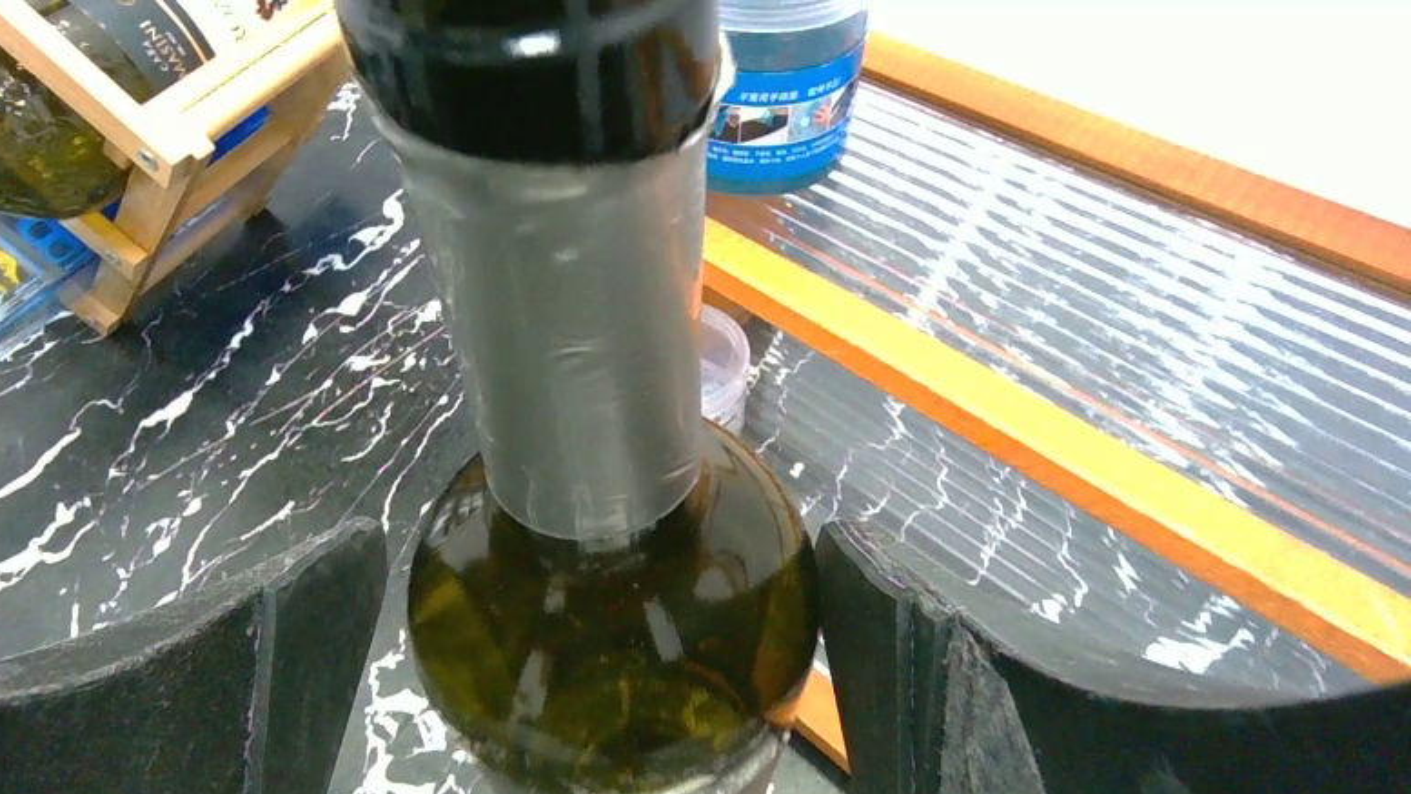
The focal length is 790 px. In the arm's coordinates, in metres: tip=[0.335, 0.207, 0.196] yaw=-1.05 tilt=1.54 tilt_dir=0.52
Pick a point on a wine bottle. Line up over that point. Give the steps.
Wine bottle: at (611, 609)
Spot straight below the gripper: (646, 793)
Error right in the image ≈ 0.005 m (as if seen from straight overhead; perspective puts the point's pixel left of the landing spot)
Error up in the image ≈ -0.029 m (as if seen from straight overhead; perspective puts the point's pixel above the landing spot)
Image right, in the arm's axes = (cos(yaw), sin(yaw)) = (cos(-1.05), sin(-1.05)) = (0.498, -0.867)
Image up, in the arm's axes = (-sin(yaw), cos(yaw)) = (0.867, 0.498)
Move = error right · image right + error up · image up = 0.005 · (0.498, -0.867) + (-0.029) · (0.867, 0.498) = (-0.023, -0.019) m
Target = tip + move = (0.335, 0.207) + (-0.023, -0.019) = (0.312, 0.188) m
Length of the move = √((-0.023)² + (-0.019)²) = 0.030 m
Lined up already (within 0.02 m)? 0.030 ≥ 0.02, so no
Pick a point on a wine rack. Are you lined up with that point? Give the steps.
Wine rack: at (280, 71)
Spot straight below the gripper: (646, 793)
Error right in the image ≈ -0.131 m
Error up in the image ≈ 0.226 m
Image right, in the arm's axes = (cos(yaw), sin(yaw)) = (cos(-1.05), sin(-1.05)) = (0.498, -0.867)
Image up, in the arm's axes = (-sin(yaw), cos(yaw)) = (0.867, 0.498)
Move = error right · image right + error up · image up = -0.131 · (0.498, -0.867) + 0.226 · (0.867, 0.498) = (0.131, 0.226) m
Target = tip + move = (0.335, 0.207) + (0.131, 0.226) = (0.466, 0.433) m
Length of the move = √(0.131² + 0.226²) = 0.261 m
Lined up (within 0.02 m)? 0.261 ≥ 0.02, so no
